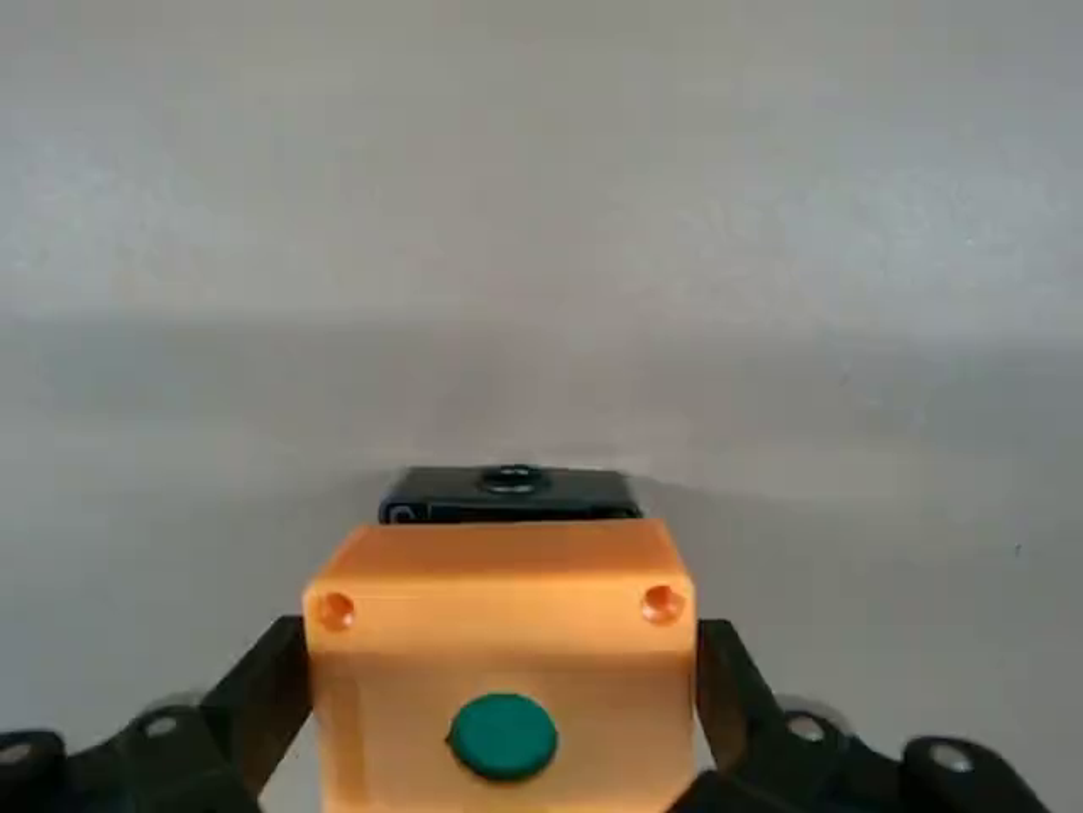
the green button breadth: 2.1 cm
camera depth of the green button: 12.8 cm
